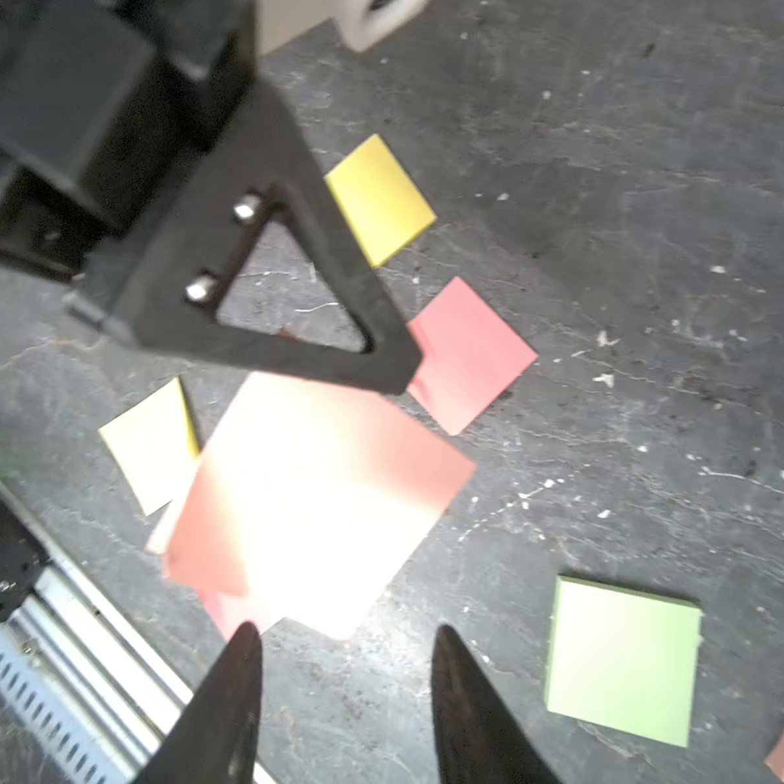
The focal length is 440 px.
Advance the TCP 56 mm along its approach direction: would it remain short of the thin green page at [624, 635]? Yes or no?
yes

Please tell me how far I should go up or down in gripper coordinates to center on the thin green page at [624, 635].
down 158 mm

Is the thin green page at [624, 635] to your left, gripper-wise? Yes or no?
no

